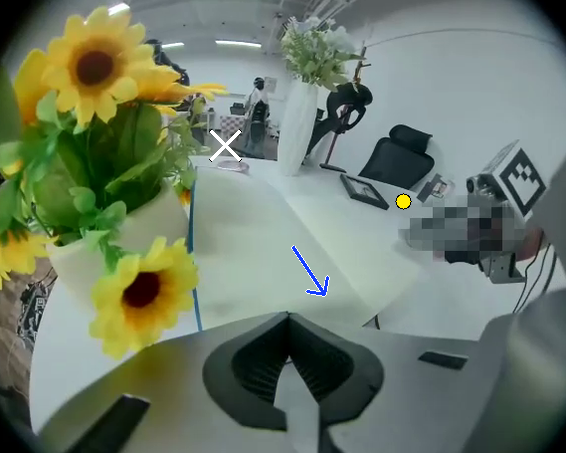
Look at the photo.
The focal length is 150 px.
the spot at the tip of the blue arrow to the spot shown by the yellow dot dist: 530 millimeters
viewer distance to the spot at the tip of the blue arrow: 132 millimeters
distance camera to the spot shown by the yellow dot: 451 millimeters
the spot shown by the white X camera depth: 3278 millimeters
